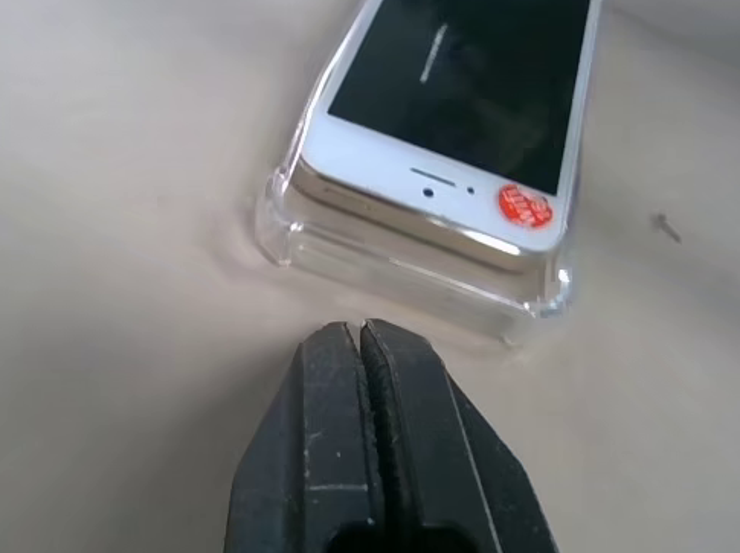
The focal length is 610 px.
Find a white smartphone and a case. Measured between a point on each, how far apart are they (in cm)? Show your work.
White smartphone: at (444, 134), depth ≈ 12.0 cm
Case: at (319, 238), depth ≈ 11.0 cm
Difference across the image ≈ 3.4 cm
Depth difference = 12.0 − 11.0 = 1.0 cm
Distance = √(difference across the image² + depth difference²) = √(3.4² + 1.0²) = 3.5 cm
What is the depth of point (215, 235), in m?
0.11
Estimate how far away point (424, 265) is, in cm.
11.1
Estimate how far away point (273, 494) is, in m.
0.06
